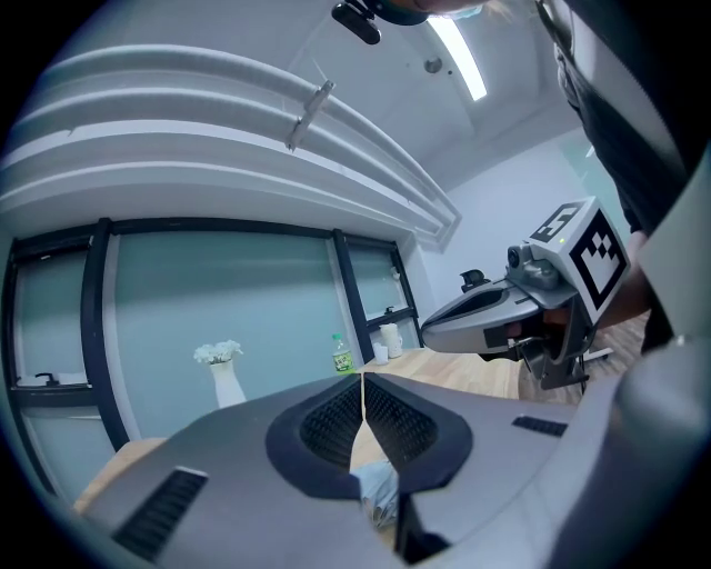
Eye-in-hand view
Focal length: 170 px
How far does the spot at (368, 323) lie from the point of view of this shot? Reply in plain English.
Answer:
The image puts the spot at (368, 323) at a depth of 4.6 ft.
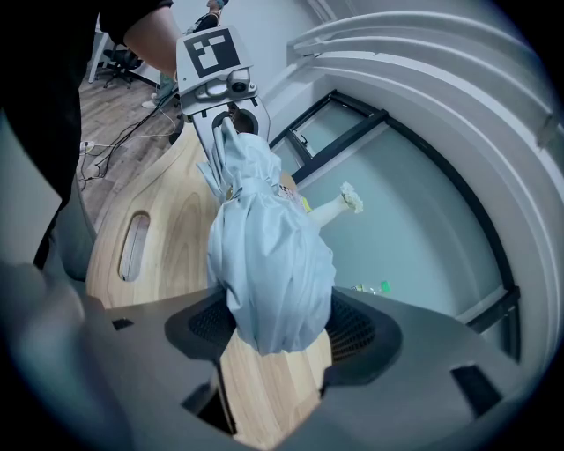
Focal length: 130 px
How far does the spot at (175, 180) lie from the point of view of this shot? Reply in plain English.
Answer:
The image puts the spot at (175, 180) at a depth of 0.8 ft.
